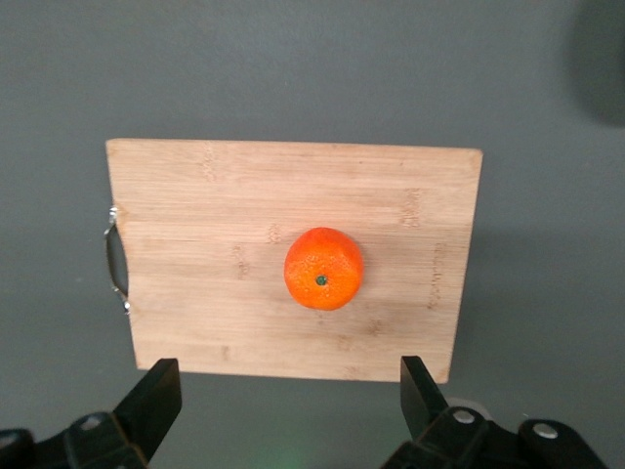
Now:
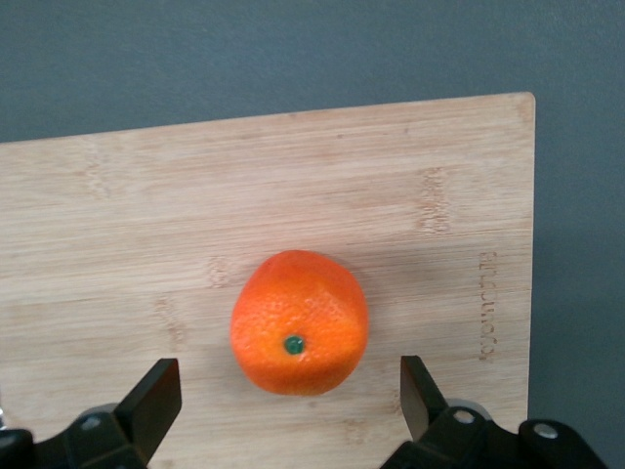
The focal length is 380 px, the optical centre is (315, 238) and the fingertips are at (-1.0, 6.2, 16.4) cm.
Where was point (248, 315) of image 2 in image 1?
[298, 261]
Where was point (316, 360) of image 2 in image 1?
[332, 289]
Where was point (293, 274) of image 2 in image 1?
[325, 241]
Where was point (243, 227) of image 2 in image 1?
[294, 209]
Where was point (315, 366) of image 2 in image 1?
[331, 293]
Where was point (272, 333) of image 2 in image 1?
[310, 272]
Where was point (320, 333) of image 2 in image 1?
[336, 276]
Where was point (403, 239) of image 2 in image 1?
[390, 229]
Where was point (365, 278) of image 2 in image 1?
[364, 249]
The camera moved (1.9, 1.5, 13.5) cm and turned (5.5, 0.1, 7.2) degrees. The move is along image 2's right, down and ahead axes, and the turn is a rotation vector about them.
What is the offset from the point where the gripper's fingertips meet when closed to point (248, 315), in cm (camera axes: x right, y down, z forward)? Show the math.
Same point in image 1: (298, 261)
Lens distortion: small
With the camera's turn undone = (298, 261) rotated by (-5.5, -0.1, -7.2) degrees = (303, 300)
Shift in x = 303 - 248 = 55 px
Pixels from centre = 303 - 315 = -12 px
Depth = (focal length * move right - pixels from centre * move ahead) / shift = (380 * 1.9 - (-12) * 13.5) / 55 = (722 - (-162)) / 55 = 884 / 55 = 16.1 cm
Right of the camera = (x - centre x) * depth / focal length = (248 - 315) * 16.1 / 380 = -2.8 cm
Down from the camera = (y - centre y) * depth / focal length = (315 - 238) * 16.1 / 380 = 3.3 cm
From the fingertips = (right, down, depth) - fingertips = (-2.8, 3.3, 16.1) - (-1.0, 6.2, 16.4) = (-1.8, -2.9, -0.3) cm
Would the fingertips close on that exact spot? no
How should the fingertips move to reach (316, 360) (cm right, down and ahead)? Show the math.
Same point in image 1: (332, 289)
Lens distortion: small
With the camera's turn undone = (332, 289) rotated by (-5.5, -0.1, -7.2) degrees = (340, 324)
Shift in y = 324 - 360 = -36 px
Pixels from centre = 324 - 238 = 86 px
Depth = (focal length * move down - pixels from centre * move ahead) / shift = (380 * 1.5 - 86 * 13.5) / (-36) = (570 - 1161) / (-36) = -591 / (-36) = 16.4 cm
Right of the camera = (x - centre x) * depth / focal length = (316 - 315) * 16.4 / 380 = 0.0 cm
Down from the camera = (y - centre y) * depth / focal length = (360 - 238) * 16.4 / 380 = 5.3 cm
From the fingertips = (right, down, depth) - fingertips = (0.0, 5.3, 16.4) - (-1.0, 6.2, 16.4) = (1.0, -0.9, 0.0) cm
Would the fingertips close on that exact spot? yes
